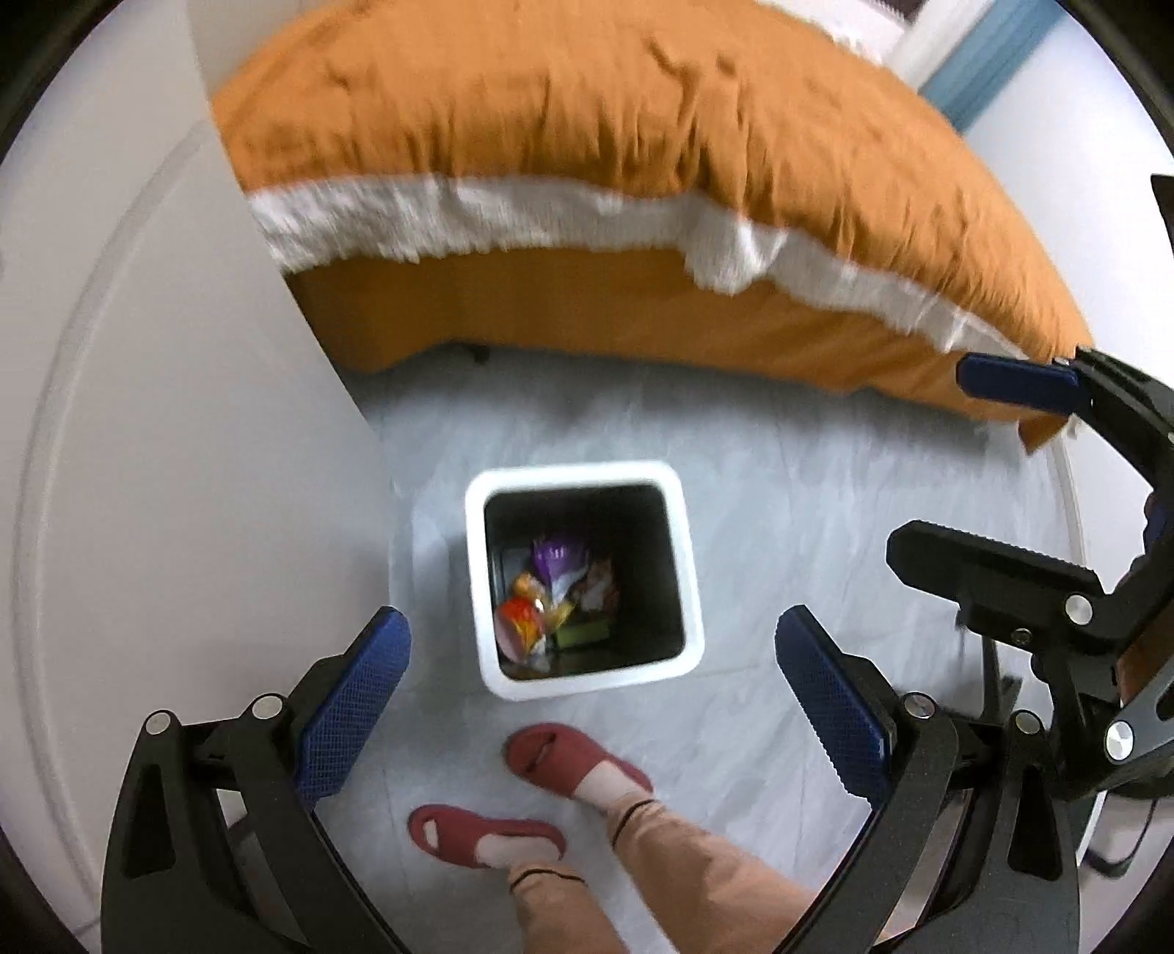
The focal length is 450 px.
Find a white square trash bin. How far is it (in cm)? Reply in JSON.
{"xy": [625, 508], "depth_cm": 54.4}
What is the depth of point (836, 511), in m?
0.829
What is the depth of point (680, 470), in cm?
78.5
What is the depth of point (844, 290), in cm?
45.5
